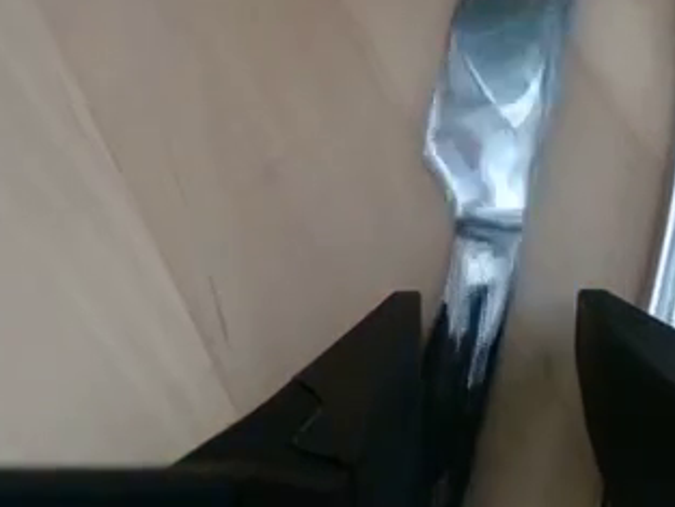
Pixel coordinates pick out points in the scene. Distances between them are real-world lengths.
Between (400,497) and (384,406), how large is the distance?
1.9 cm

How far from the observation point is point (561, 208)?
0.114 metres

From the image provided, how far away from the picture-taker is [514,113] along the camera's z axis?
0.116 metres

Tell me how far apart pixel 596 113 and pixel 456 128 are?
0.025 metres

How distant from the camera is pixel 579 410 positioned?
10.9cm

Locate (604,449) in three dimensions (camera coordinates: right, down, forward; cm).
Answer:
(3.5, 2.6, 9.0)

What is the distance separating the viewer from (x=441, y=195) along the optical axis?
11.7 centimetres

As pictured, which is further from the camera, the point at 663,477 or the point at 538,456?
the point at 538,456

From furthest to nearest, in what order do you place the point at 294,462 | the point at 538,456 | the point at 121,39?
the point at 121,39 → the point at 538,456 → the point at 294,462

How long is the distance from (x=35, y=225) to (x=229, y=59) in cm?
4.3

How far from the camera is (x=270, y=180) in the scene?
12.2 cm

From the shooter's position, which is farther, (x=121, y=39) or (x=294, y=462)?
(x=121, y=39)

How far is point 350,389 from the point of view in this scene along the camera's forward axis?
7.4cm

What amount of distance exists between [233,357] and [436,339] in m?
0.033

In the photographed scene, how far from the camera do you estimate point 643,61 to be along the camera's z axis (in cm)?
11.6

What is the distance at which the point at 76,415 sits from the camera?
119 millimetres

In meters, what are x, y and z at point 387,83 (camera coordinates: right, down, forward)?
(0.009, -0.030, 0.122)

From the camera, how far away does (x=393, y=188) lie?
118 mm

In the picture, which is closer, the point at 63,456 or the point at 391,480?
the point at 391,480

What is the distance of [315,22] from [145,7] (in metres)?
0.031

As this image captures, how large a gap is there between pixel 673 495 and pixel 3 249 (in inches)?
4.30

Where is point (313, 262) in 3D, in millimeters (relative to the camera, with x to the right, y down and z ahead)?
(-3, 1, 118)

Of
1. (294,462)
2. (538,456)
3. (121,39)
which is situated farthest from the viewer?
(121,39)
